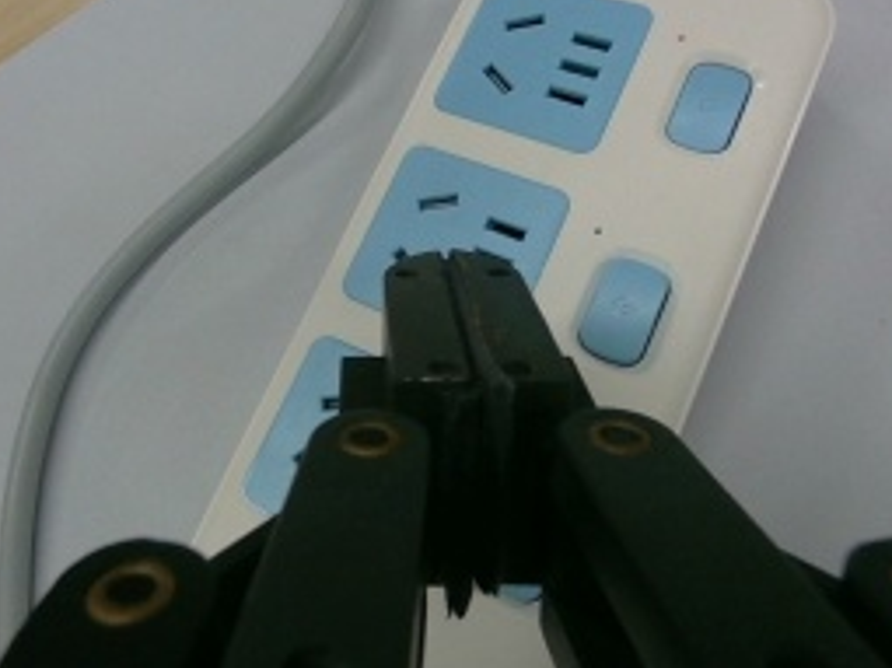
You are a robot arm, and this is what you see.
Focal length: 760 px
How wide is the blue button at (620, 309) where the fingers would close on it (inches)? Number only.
0.5
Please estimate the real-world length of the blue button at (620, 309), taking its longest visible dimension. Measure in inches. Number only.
0.7
